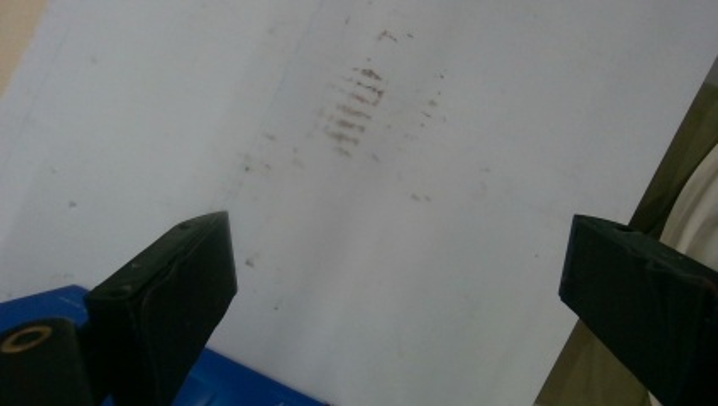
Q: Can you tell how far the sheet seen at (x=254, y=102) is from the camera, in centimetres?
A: 29.8 centimetres
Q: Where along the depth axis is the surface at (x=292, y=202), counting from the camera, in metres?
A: 0.298 metres
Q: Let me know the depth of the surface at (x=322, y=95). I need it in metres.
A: 0.297 metres
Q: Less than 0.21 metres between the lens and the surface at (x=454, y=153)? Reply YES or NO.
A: NO
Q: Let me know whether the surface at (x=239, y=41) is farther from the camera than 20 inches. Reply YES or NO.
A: NO
